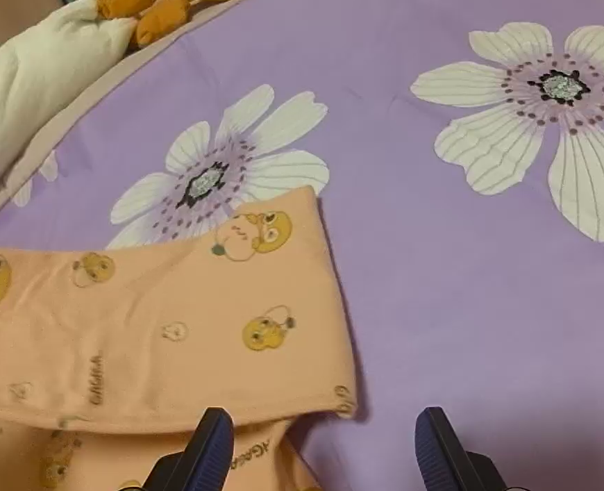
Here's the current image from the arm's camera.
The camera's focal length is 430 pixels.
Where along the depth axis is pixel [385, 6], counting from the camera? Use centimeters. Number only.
42.6
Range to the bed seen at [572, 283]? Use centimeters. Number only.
16.7
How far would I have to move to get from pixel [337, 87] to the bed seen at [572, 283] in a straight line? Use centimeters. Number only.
27.4
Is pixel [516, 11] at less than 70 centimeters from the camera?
Yep.
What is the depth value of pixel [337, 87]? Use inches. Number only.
14.6
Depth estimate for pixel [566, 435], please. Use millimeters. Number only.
128
